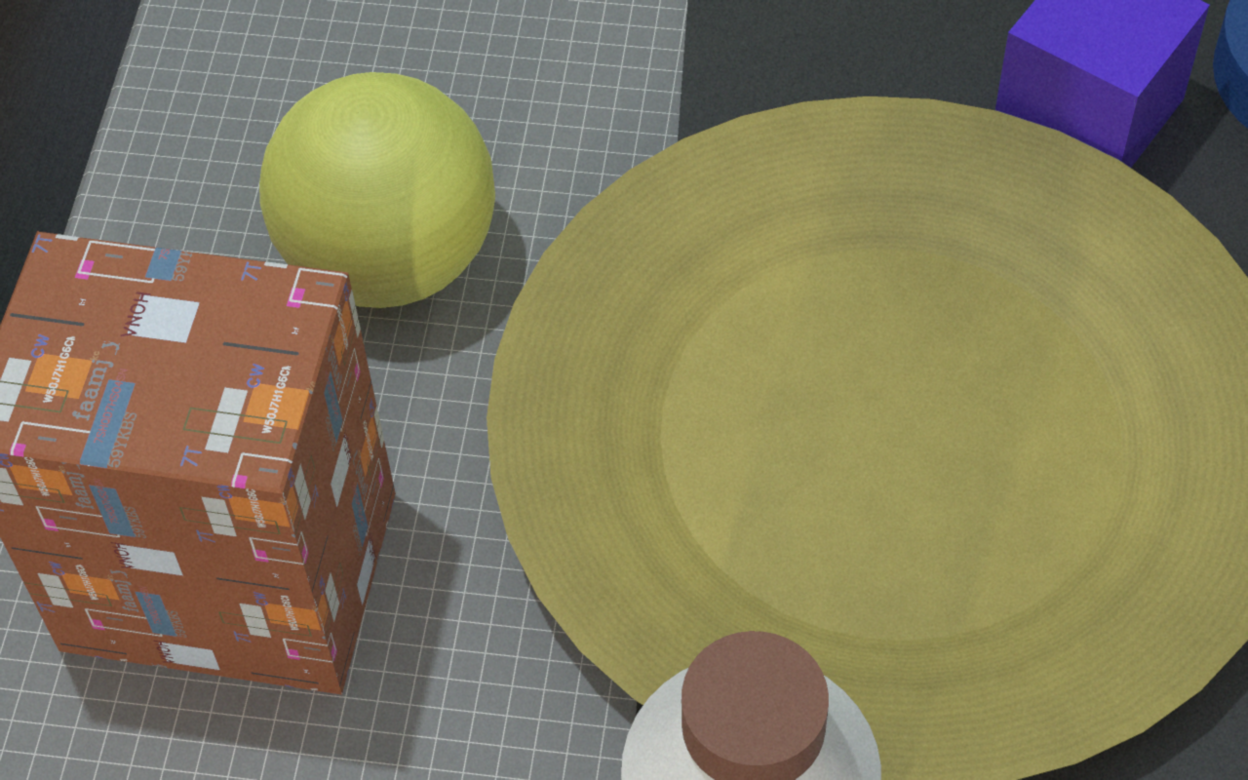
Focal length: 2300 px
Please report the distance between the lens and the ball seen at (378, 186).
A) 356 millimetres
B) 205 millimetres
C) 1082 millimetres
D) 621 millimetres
D)

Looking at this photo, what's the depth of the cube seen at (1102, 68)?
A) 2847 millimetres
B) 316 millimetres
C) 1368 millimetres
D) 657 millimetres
D)

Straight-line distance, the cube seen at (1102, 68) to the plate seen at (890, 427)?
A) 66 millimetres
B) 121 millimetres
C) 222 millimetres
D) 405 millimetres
B)

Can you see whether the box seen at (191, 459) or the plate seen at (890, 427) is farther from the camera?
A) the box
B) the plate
B)

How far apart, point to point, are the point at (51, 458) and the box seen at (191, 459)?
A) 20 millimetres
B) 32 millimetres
B)

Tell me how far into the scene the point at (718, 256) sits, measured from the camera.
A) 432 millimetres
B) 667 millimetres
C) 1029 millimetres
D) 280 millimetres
B)

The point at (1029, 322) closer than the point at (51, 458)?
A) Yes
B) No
B)

